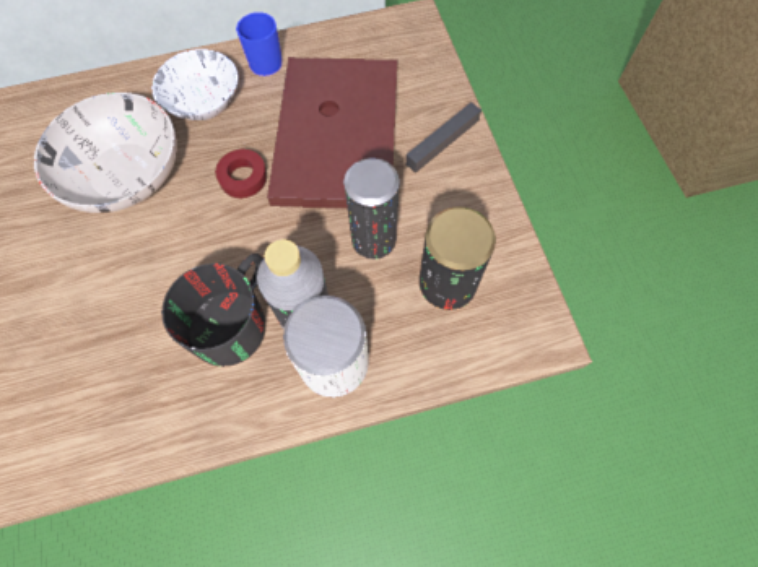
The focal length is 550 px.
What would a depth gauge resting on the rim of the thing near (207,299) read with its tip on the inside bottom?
0.07 m
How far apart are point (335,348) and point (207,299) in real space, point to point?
0.21 m
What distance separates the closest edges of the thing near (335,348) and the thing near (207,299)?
0.04 m
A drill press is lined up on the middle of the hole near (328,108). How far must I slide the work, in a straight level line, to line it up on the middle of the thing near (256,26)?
0.14 m
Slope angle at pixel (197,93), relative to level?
0°
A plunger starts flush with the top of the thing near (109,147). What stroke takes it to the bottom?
0.05 m
